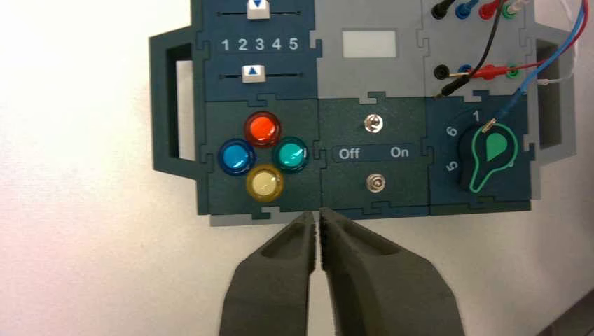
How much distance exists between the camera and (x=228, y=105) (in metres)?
0.27

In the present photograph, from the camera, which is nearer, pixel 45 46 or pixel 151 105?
pixel 151 105

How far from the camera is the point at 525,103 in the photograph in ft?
0.94

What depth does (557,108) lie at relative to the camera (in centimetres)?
29.0

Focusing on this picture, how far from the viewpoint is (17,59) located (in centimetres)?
29.5

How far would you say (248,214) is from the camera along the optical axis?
0.889ft

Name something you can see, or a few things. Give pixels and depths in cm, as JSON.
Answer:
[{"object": "top switch", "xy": [373, 124], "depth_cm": 27.7}, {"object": "green knob", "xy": [492, 156], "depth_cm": 26.2}, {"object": "display", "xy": [368, 44], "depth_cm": 27.8}]

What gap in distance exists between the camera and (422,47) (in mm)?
281

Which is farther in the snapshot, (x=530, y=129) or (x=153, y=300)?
(x=153, y=300)

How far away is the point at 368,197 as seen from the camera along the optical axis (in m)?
0.28

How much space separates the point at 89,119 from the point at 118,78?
5.0 cm

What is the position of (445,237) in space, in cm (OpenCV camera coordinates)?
(17.3, 7.9, 35.0)

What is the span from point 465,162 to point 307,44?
178 millimetres

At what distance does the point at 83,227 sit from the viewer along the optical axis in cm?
30.7

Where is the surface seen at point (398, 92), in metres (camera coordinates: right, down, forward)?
(0.095, -0.072, 0.279)

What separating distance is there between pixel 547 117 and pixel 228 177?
0.32 m

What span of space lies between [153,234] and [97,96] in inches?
5.92
